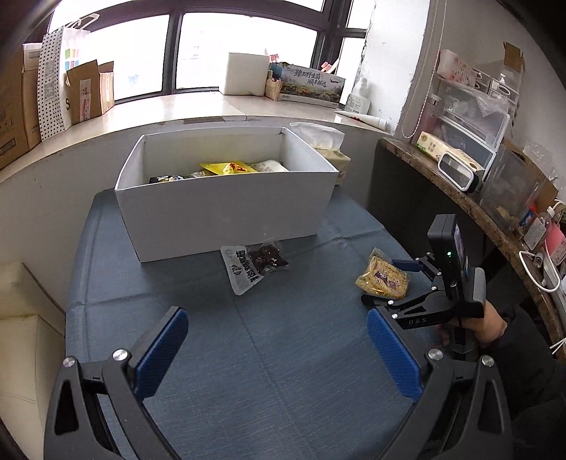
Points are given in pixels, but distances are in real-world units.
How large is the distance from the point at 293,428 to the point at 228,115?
0.540 metres

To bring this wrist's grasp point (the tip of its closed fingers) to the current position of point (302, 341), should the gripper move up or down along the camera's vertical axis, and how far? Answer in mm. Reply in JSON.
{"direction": "down", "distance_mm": 75}

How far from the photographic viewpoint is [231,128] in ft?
1.203

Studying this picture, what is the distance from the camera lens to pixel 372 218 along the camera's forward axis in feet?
1.429

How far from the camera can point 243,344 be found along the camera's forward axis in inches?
8.57

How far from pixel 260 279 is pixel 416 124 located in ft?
2.613

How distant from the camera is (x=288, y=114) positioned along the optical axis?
1.606 ft

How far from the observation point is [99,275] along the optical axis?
231 millimetres

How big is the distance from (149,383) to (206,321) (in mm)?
172

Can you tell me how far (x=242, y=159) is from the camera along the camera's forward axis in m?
0.420

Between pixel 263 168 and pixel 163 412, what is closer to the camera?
pixel 163 412

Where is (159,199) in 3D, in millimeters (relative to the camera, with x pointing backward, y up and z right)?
(-210, 51, -132)

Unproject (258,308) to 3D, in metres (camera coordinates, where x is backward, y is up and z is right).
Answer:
(-0.252, -0.076, -0.024)

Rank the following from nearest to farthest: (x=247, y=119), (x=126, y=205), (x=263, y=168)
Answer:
(x=126, y=205), (x=263, y=168), (x=247, y=119)

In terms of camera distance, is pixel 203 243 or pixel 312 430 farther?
pixel 203 243

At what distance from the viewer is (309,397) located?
0.606 feet

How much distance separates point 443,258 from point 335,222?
236 millimetres

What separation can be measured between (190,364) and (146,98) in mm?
963

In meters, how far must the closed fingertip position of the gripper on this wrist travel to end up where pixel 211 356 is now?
0.130

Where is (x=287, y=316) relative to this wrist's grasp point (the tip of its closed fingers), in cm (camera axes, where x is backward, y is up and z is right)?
(-12.1, -5.1, 1.0)

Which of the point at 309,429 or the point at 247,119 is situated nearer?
the point at 309,429

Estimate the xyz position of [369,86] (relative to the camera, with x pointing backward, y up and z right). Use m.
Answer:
(-0.643, 0.631, 0.362)

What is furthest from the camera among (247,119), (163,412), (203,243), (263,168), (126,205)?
(247,119)

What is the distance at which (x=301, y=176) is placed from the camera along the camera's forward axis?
263 millimetres

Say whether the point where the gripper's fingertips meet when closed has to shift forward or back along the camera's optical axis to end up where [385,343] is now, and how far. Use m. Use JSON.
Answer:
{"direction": "back", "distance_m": 0.045}

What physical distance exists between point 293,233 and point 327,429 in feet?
0.904

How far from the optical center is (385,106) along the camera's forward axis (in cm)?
62.2
